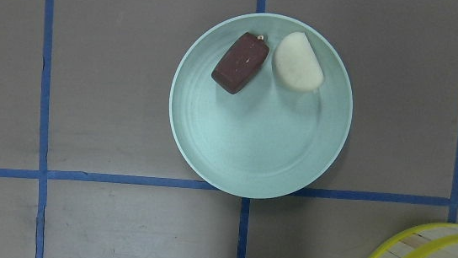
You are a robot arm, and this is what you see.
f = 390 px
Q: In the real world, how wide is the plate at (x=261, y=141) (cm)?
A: 20.0 centimeters
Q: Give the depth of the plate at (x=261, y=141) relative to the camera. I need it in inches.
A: 17.8 inches
